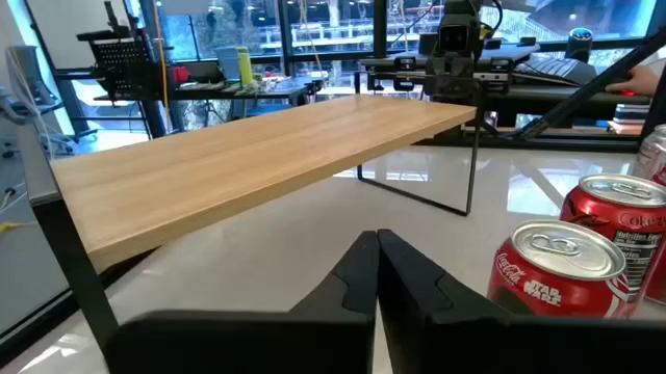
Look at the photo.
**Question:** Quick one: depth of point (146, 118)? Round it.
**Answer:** About 244 cm from the camera.

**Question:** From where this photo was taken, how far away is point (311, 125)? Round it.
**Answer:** It's about 36 cm away.

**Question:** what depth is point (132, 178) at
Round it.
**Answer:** Close to 25 cm.

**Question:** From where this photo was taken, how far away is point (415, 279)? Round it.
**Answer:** Depth: 7 cm.

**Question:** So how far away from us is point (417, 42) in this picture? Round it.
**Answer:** Looks like 132 cm.

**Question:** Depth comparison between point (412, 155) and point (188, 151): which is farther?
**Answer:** Point (412, 155), I'd say.

